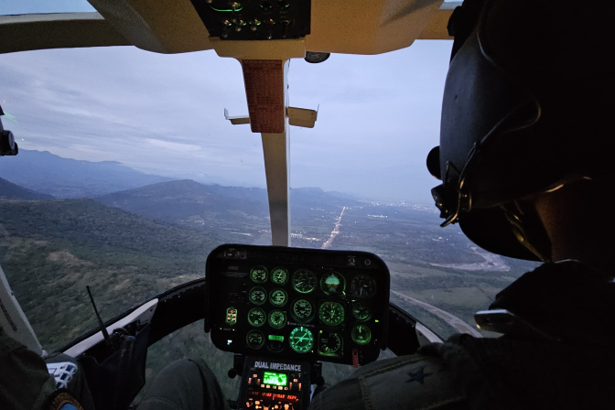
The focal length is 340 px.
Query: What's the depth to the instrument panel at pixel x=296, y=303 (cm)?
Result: 100.9 centimeters or so.
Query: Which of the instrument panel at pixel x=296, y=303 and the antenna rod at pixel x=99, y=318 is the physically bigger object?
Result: I think the instrument panel.
